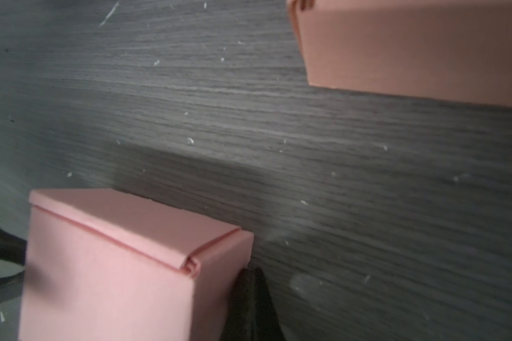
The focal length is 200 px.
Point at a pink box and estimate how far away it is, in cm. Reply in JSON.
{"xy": [134, 265], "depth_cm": 7.3}
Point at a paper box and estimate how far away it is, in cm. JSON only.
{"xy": [456, 41], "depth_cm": 4.7}
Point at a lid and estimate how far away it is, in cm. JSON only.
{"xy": [166, 232], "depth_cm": 8.1}
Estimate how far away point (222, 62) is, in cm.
10.7
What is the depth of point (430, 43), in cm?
4.9
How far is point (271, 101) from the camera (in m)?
0.096
